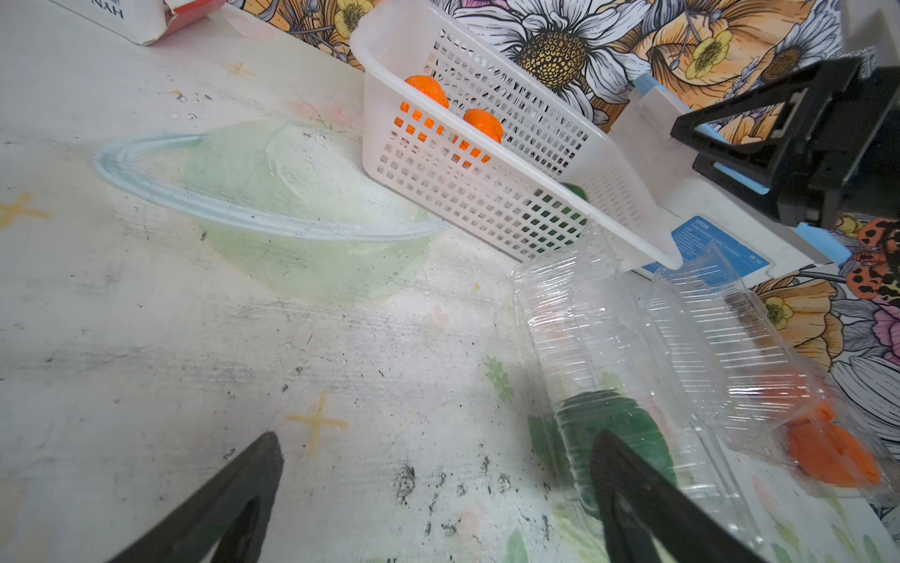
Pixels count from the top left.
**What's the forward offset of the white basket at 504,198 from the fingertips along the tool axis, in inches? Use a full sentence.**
Along the tool axis, the white basket at 504,198 sits beyond the tool tip by 8 inches.

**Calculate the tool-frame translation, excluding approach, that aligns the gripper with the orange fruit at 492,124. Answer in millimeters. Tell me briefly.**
The gripper should go 62 millimeters right and 66 millimeters up.

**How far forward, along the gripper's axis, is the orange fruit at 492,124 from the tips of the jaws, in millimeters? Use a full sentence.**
The forward offset of the orange fruit at 492,124 from the gripper's fingertips along the approach axis is 346 millimeters.

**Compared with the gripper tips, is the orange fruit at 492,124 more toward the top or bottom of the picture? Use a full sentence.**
The orange fruit at 492,124 is closer to the top edge than the gripper tips.

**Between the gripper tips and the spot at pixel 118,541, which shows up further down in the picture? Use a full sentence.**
The spot at pixel 118,541 is further down in the picture.

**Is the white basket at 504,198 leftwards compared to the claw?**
nope

